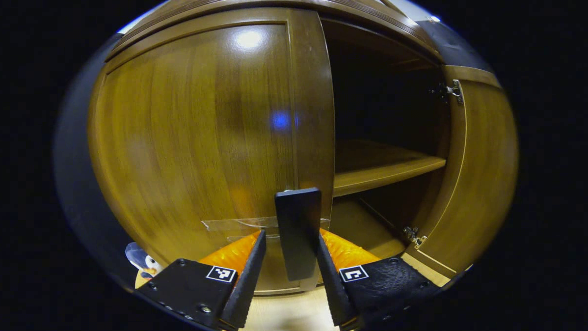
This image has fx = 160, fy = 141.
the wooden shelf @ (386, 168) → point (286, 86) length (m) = 0.16
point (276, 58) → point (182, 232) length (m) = 0.19
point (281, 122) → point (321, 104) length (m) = 0.03
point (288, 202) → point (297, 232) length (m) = 0.03
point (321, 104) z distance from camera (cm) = 10
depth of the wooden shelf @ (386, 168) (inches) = 7
